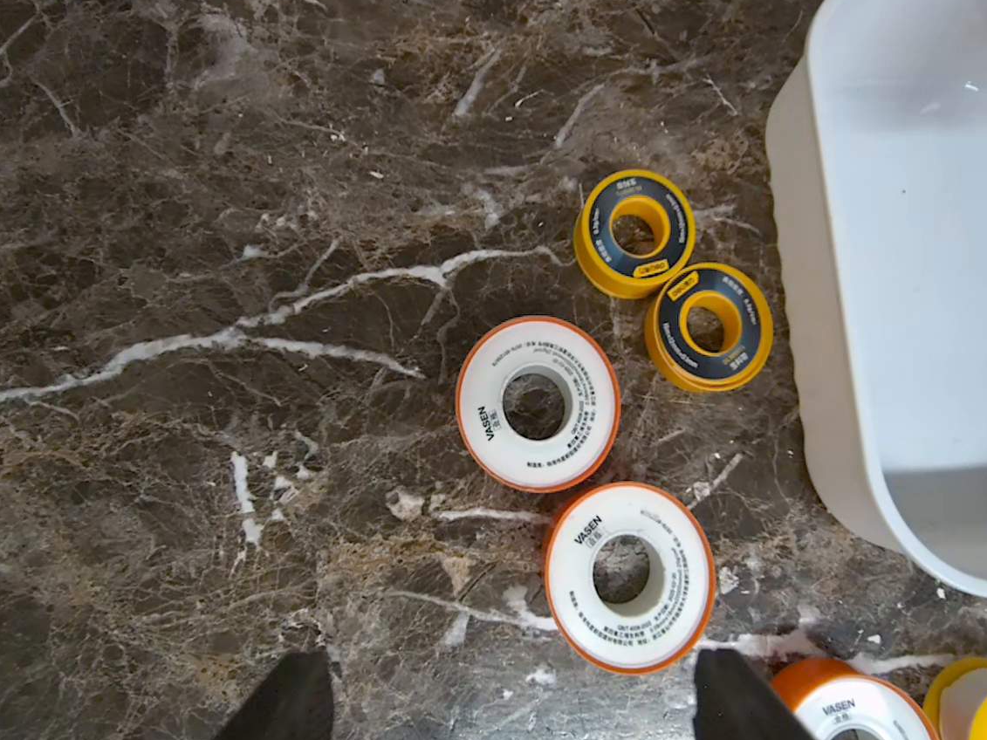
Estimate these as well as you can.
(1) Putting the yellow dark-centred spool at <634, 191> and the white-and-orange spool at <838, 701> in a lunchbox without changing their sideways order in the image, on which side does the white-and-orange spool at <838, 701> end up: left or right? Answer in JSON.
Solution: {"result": "right"}
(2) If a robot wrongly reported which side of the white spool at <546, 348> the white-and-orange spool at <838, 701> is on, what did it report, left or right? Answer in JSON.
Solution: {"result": "left"}
